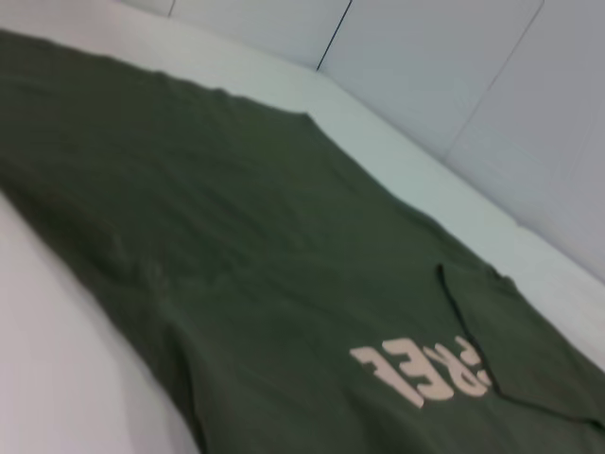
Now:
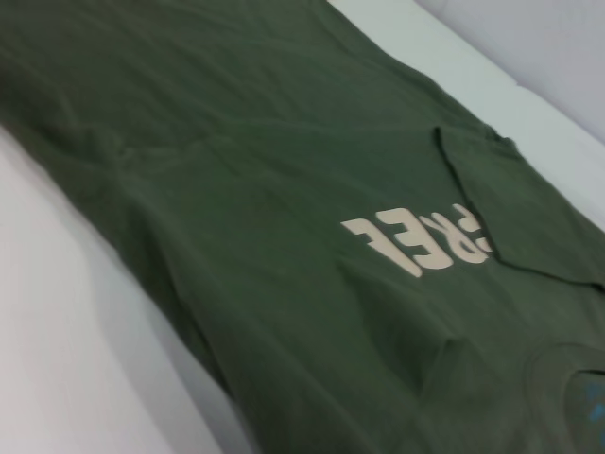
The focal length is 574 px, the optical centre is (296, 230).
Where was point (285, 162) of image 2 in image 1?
[300, 292]
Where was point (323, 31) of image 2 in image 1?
[337, 175]
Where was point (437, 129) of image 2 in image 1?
[440, 265]
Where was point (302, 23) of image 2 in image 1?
[319, 167]
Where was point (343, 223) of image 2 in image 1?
[352, 351]
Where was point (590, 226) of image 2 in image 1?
[588, 364]
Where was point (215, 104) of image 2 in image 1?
[240, 239]
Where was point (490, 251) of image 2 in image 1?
[489, 384]
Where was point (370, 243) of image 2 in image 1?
[375, 371]
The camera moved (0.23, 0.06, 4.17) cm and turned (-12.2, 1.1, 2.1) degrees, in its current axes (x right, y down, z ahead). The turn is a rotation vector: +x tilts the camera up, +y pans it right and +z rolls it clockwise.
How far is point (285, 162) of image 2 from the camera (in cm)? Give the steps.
Match in image 1: (300, 292)
Lens distortion: small
Without the rotation = (300, 292) rotated by (12.2, -1.1, -2.1) degrees = (289, 169)
Disparity in y = 169 - 162 = 7 px, too small to triangulate
Depth ≈ 37.8 cm
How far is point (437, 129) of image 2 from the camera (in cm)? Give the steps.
Match in image 1: (440, 265)
Lens distortion: small
Without the rotation = (440, 265) rotated by (12.2, -1.1, -2.1) degrees = (429, 137)
Disparity in x = 429 - 437 = -8 px, too small to triangulate
Depth ≈ 54.1 cm
